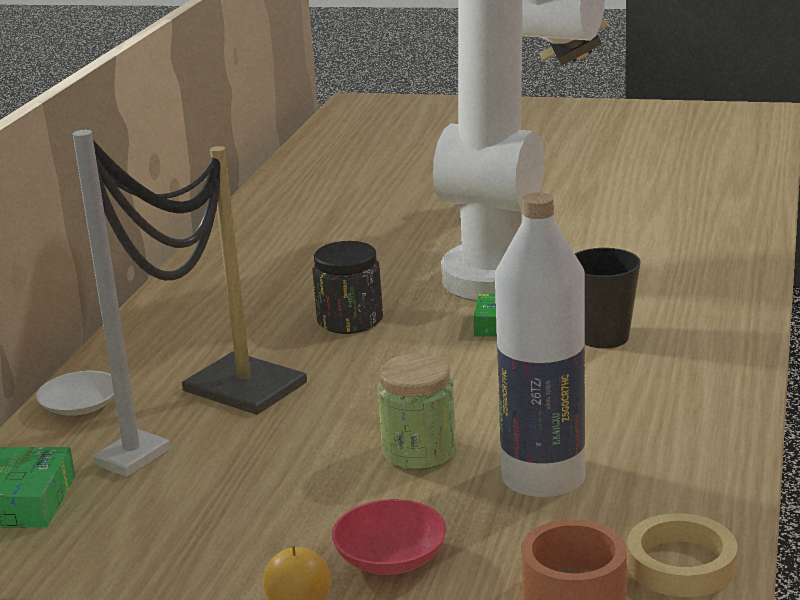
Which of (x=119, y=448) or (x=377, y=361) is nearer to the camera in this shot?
(x=119, y=448)

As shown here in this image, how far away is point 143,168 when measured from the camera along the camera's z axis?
6.993ft

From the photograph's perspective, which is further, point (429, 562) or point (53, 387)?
point (53, 387)

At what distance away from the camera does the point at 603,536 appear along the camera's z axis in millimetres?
1355

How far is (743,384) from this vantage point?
1693 millimetres

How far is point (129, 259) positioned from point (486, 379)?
0.630 m

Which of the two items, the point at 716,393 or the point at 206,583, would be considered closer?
the point at 206,583

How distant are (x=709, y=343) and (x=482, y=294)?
29.6 cm

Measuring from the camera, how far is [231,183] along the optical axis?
246.5 cm

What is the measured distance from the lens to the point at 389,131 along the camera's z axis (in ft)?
8.551

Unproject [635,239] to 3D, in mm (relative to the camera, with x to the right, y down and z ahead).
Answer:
(337, -87, 2098)

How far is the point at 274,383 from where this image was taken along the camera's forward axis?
1.730 metres

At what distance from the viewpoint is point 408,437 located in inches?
60.66

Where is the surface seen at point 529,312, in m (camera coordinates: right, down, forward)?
(0.125, 0.012, 1.416)

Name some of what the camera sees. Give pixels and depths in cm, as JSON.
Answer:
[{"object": "jar", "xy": [347, 287], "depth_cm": 183.9}]

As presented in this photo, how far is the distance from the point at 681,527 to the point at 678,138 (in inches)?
47.17

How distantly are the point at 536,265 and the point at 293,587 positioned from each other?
1.247 ft

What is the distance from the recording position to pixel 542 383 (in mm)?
1446
